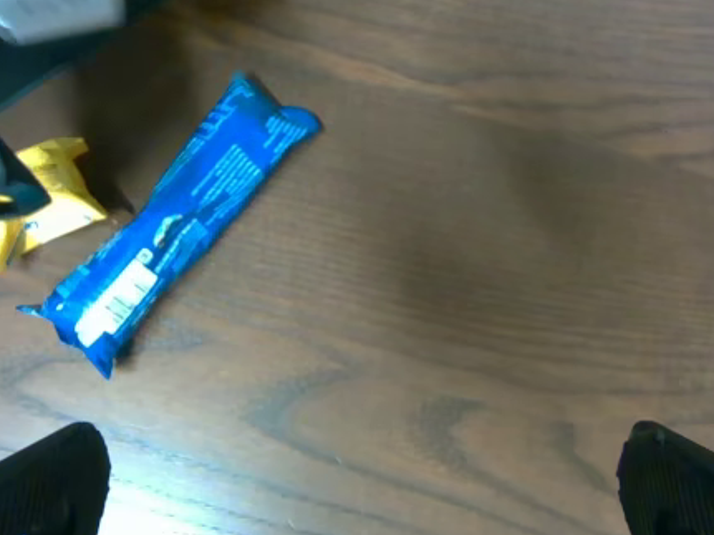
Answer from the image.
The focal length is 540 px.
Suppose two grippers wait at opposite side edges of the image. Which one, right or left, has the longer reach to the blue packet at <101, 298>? Right.
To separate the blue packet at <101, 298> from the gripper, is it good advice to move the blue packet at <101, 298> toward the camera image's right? No.
